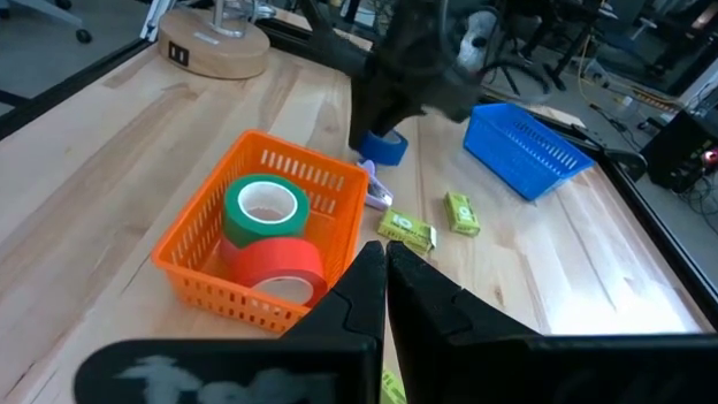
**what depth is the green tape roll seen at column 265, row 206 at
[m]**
0.274

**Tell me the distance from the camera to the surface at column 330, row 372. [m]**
0.034

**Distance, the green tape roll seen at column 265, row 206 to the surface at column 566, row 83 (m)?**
4.554

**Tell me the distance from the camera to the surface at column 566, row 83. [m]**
3.992

